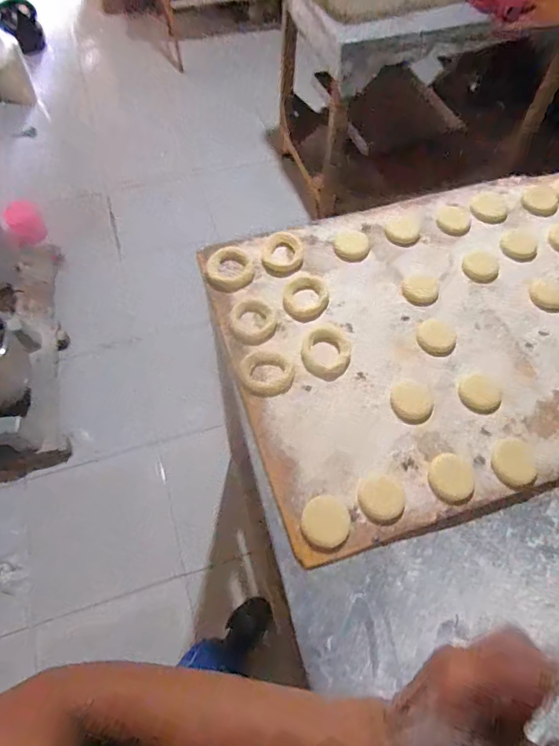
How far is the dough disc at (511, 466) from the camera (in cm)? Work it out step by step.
Endpoints: (513, 438), (513, 489)
Physical span ~ 5.3 cm
Span in the image = 489 - 438 = 51 px
Focal length ~ 460 px
Depth = focal length * physical span / span in the image = 460 * 5.3 / 51 = 47.8 cm
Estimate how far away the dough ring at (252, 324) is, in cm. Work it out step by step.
Endpoints: (228, 322), (277, 322)
Physical span ~ 5.9 cm
Span in the image = 277 - 228 = 49 px
Depth = focal length * physical span / span in the image = 460 * 5.9 / 49 = 55.4 cm
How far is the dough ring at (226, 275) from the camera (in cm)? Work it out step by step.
Endpoints: (203, 269), (255, 269)
Physical span ~ 6.7 cm
Span in the image = 255 - 203 = 52 px
Depth = focal length * physical span / span in the image = 460 * 6.7 / 52 = 59.3 cm
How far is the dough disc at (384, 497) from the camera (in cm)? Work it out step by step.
Endpoints: (381, 475), (381, 525)
Physical span ~ 5.1 cm
Span in the image = 525 - 475 = 50 px
Depth = focal length * physical span / span in the image = 460 * 5.1 / 50 = 46.9 cm
